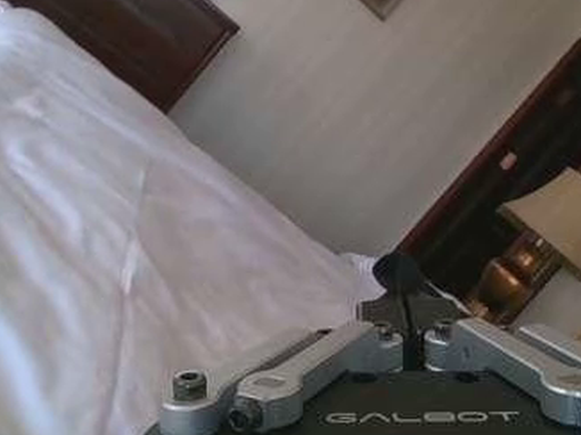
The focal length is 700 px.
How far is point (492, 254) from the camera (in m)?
3.990
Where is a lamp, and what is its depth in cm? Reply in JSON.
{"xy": [560, 216], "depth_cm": 268.4}
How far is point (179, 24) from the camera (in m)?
2.998
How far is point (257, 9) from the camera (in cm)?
353.6
